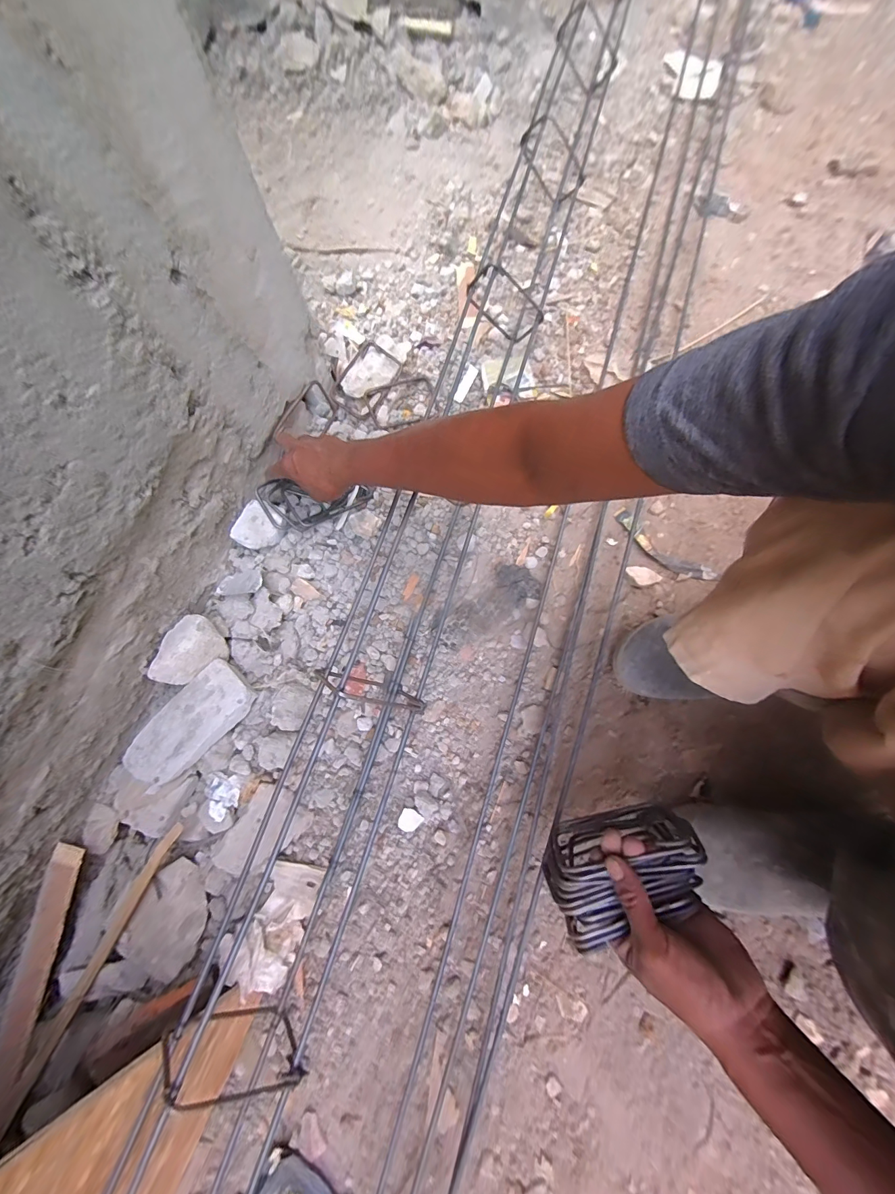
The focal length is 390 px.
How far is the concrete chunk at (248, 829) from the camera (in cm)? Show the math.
Edge pixels: (286, 791), (224, 872)
Physical span: about 12.6 cm
Apparent span = sqrt((286 - 224)^2 + (872 - 791)^2) = 102 px
Depth = focal length * physical span / apparent span = 390 * 12.6 / 102 = 48.2 cm
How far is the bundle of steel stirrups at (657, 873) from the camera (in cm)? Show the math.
Edge pixels: (551, 897), (700, 840)
Physical span: about 15.1 cm
Apparent span = sqrt((700 - 551)^2 + (897 - 840)^2) = 160 px
Depth = focal length * physical span / apparent span = 390 * 15.1 / 160 = 36.8 cm
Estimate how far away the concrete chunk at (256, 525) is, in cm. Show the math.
Edge pixels: (246, 504), (278, 543)
Physical span: about 7.2 cm
Apparent span = sqrt((278 - 246)^2 + (543 - 504)^2) = 50 px
Depth = focal length * physical span / apparent span = 390 * 7.2 / 50 = 56.2 cm
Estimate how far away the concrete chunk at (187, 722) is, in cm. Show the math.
Edge pixels: (132, 777), (239, 677)
Physical span: about 17.8 cm
Apparent span = sqrt((239 - 132)^2 + (777 - 677)^2) = 146 px
Depth = focal length * physical span / apparent span = 390 * 17.8 / 146 = 47.5 cm
